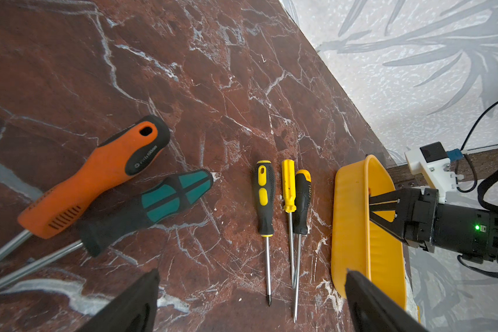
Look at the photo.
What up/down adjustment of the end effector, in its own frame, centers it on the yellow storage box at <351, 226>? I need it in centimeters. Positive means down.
12.9

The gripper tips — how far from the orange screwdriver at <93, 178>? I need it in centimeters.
11.5

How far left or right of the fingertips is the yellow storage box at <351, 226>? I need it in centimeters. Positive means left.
-16.2

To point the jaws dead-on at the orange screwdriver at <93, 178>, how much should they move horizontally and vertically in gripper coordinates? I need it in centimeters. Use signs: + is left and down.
[10.1, -2.7]

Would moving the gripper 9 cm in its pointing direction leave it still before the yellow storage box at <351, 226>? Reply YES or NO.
YES

